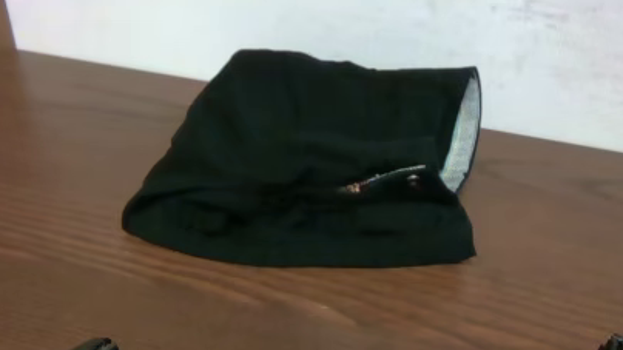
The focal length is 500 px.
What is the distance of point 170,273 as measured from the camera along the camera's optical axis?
0.353 m

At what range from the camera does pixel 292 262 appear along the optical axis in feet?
1.199

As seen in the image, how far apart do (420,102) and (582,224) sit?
0.611 ft

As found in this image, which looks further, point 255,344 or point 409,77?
point 409,77

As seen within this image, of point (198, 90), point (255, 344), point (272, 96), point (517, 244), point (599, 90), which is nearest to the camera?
point (255, 344)

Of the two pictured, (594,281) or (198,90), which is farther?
(198,90)

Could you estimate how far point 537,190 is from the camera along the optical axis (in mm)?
478

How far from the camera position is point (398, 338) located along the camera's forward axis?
311 mm

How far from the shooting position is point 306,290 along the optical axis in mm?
345

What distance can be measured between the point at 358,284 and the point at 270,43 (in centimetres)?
36.1

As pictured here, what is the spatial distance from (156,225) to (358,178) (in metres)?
0.151

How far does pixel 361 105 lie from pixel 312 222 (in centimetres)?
13.9

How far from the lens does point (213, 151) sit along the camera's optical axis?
0.397m

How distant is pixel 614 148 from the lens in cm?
56.9

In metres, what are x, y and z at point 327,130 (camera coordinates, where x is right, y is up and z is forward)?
(0.015, 0.038, 0.428)

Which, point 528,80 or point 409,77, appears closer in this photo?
point 409,77

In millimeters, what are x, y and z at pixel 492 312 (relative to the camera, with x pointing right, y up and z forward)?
(126, -95, 334)

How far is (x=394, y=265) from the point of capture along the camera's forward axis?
1.212 ft

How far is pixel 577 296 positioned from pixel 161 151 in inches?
15.23

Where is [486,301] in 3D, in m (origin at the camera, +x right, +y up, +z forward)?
(0.124, -0.090, 0.343)

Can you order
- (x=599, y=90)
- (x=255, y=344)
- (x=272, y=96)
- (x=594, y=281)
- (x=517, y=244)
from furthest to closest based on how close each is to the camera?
1. (x=599, y=90)
2. (x=272, y=96)
3. (x=517, y=244)
4. (x=594, y=281)
5. (x=255, y=344)

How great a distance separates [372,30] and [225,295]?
1.199ft

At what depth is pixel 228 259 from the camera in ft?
1.200
